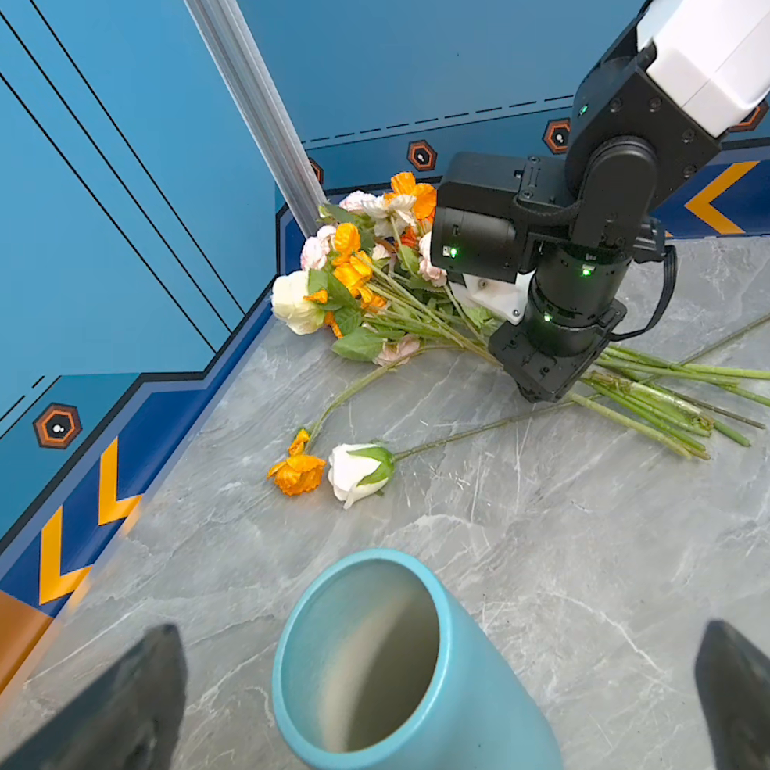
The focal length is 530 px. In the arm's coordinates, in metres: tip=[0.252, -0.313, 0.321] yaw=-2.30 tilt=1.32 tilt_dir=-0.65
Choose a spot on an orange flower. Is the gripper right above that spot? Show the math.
Orange flower: pixel (297, 474)
Where the gripper would land: below the image
Gap right in the image ≈ -0.225 m
Gap up in the image ≈ 0.275 m
Image right, in the arm's axes = (cos(yaw), sin(yaw)) = (cos(-2.30), sin(-2.30)) = (-0.666, -0.746)
Image up, in the arm's axes = (-sin(yaw), cos(yaw)) = (0.746, -0.666)
Move = gap right × image right + gap up × image up = -0.225 × (-0.666, -0.746) + 0.275 × (0.746, -0.666) = (0.355, -0.015) m
New position = tip + move = (0.252, -0.313) + (0.355, -0.015) = (0.607, -0.328) m
Distance to move = √(0.355² + (-0.015)²) = 0.355 m
Lined up (within 0.02 m)? 0.355 ≥ 0.02, so no
